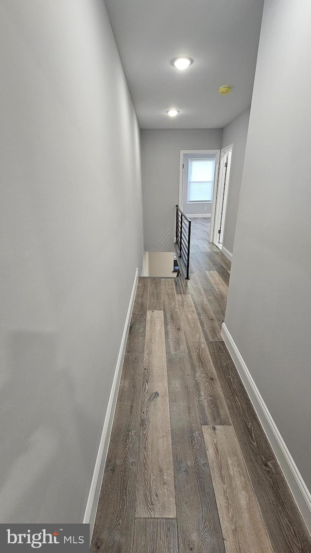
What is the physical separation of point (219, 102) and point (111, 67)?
2266mm

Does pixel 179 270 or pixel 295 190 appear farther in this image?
pixel 179 270

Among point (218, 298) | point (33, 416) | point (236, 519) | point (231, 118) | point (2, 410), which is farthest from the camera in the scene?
point (231, 118)

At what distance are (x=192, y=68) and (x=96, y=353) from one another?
278 centimetres

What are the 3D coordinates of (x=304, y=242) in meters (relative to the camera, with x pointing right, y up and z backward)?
(0.69, 0.16, -1.09)

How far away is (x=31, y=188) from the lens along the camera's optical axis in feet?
1.89

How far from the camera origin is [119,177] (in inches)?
79.8

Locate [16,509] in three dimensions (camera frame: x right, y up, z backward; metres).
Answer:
(-0.30, -0.50, -0.51)

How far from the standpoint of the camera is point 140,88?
282 cm

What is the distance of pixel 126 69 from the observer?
235 cm

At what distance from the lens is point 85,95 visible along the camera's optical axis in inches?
40.9

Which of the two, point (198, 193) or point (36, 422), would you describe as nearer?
point (36, 422)

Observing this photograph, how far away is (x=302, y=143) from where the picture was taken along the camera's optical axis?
43.5 inches

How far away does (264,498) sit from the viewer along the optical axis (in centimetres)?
115

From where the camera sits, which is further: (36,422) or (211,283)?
(211,283)

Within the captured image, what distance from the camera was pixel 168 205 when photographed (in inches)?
218

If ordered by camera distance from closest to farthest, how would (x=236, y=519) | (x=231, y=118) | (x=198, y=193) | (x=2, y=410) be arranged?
1. (x=2, y=410)
2. (x=236, y=519)
3. (x=231, y=118)
4. (x=198, y=193)

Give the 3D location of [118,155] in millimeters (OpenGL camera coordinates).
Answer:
(-310, 1020, -1985)

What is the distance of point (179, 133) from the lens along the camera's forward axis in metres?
5.00

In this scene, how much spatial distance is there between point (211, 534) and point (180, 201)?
5.37 meters

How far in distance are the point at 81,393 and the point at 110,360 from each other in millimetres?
573

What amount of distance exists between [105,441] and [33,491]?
0.85 meters

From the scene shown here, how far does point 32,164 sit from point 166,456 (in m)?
1.53
